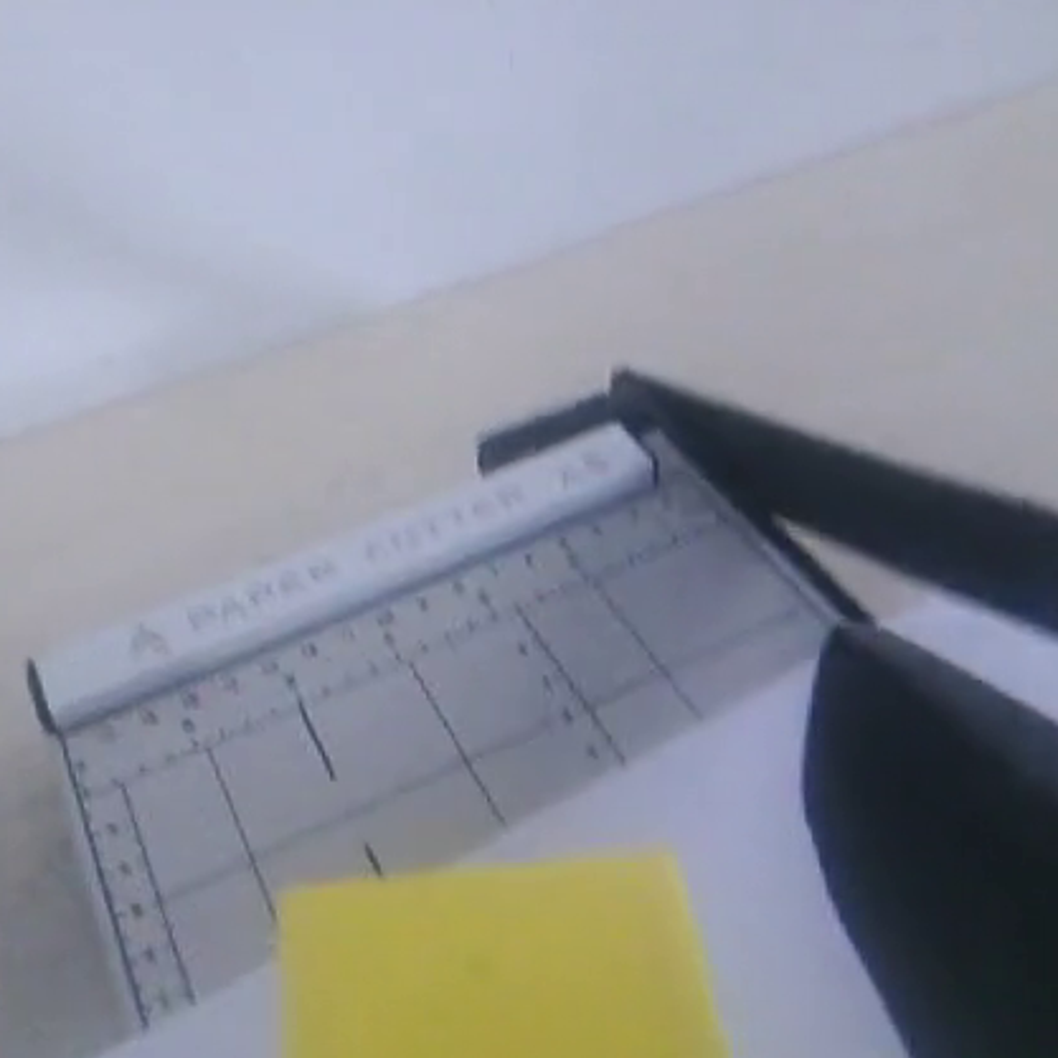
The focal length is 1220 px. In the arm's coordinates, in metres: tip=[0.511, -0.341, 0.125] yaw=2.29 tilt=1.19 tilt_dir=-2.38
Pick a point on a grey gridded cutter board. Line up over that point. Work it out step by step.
Grey gridded cutter board: at (364, 706)
Going straight down, the gripper lands at: (387, 1031)
Offset right in the image ~ -0.006 m
Offset up in the image ~ 0.096 m
Image right, in the arm's axes = (cos(yaw), sin(yaw)) = (cos(2.29), sin(2.29)) = (-0.659, 0.752)
Image up, in the arm's axes = (-sin(yaw), cos(yaw)) = (-0.752, -0.659)
Move = offset right * image right + offset up * image up = -0.006 * (-0.659, 0.752) + 0.096 * (-0.752, -0.659) = (-0.068, -0.068) m
New position = tip + move = (0.511, -0.341) + (-0.068, -0.068) = (0.443, -0.409) m
Distance to move = sqrt((-0.068)**2 + (-0.068)**2) = 0.096 m
Lined up before moving (within 0.02 m)? 0.096 >= 0.02, so no
